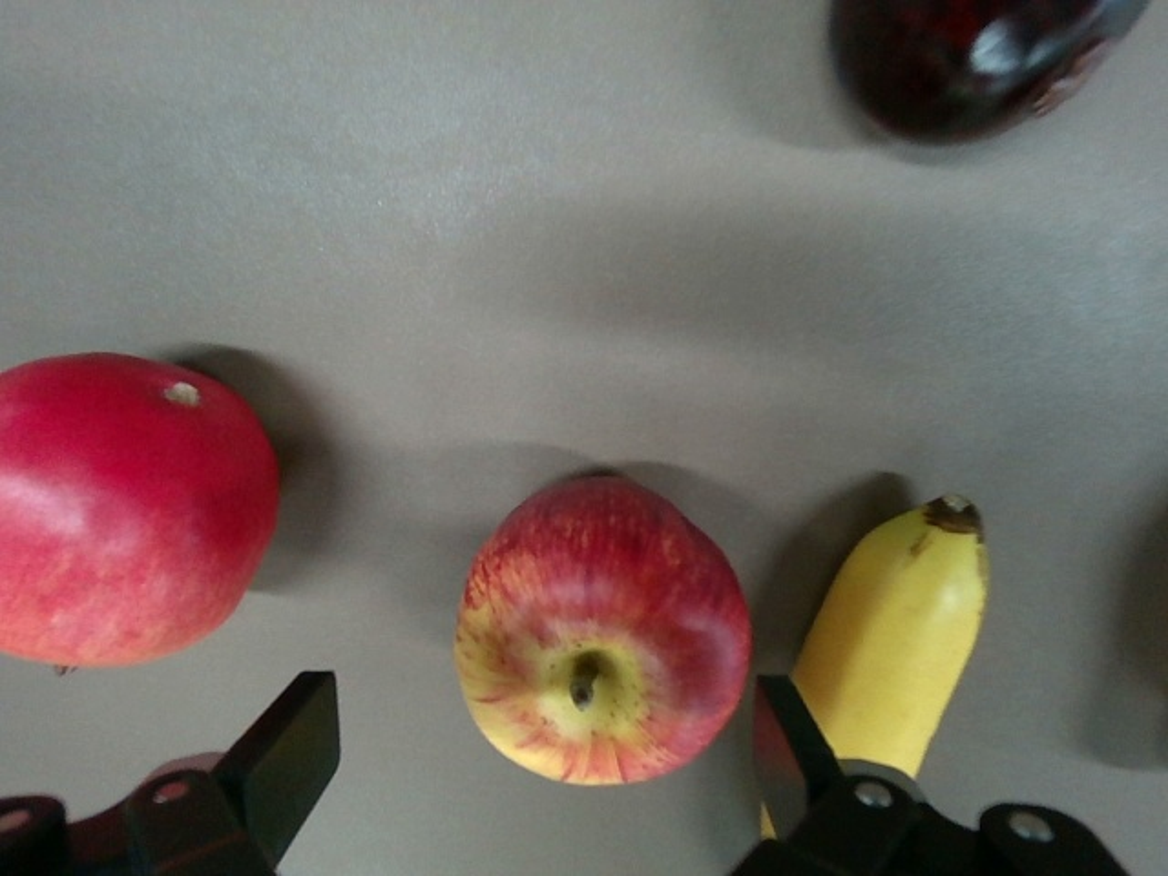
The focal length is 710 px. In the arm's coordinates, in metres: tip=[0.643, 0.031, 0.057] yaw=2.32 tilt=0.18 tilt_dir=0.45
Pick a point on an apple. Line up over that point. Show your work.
Apple: pixel (603, 630)
Spot straight below the gripper: (545, 713)
Error right in the image ≈ 0.014 m
Error up in the image ≈ 0.022 m
Image right, in the arm's axes = (cos(yaw), sin(yaw)) = (cos(2.32), sin(2.32)) = (-0.681, 0.732)
Image up, in the arm's axes = (-sin(yaw), cos(yaw)) = (-0.732, -0.681)
Move = error right × image right + error up × image up = 0.014 × (-0.681, 0.732) + 0.022 × (-0.732, -0.681) = (-0.026, -0.005) m
Goal = tip + move = (0.643, 0.031) + (-0.026, -0.005) = (0.617, 0.026) m
Distance to move = √((-0.026)² + (-0.005)²) = 0.026 m
Lined up to begin with (within 0.02 m)? 0.026 ≥ 0.02, so no
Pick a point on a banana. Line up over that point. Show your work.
Banana: pixel (896, 630)
Spot straight below the gripper: (545, 713)
Error right in the image ≈ 0.090 m
Error up in the image ≈ 0.007 m
Image right, in the arm's axes = (cos(yaw), sin(yaw)) = (cos(2.32), sin(2.32)) = (-0.681, 0.732)
Image up, in the arm's axes = (-sin(yaw), cos(yaw)) = (-0.732, -0.681)
Move = error right × image right + error up × image up = 0.090 × (-0.681, 0.732) + 0.007 × (-0.732, -0.681) = (-0.066, 0.061) m
Goal = tip + move = (0.643, 0.031) + (-0.066, 0.061) = (0.577, 0.092) m
Distance to move = √((-0.066)² + 0.061²) = 0.090 m
Lined up to begin with (within 0.02 m)? 0.090 ≥ 0.02, so no
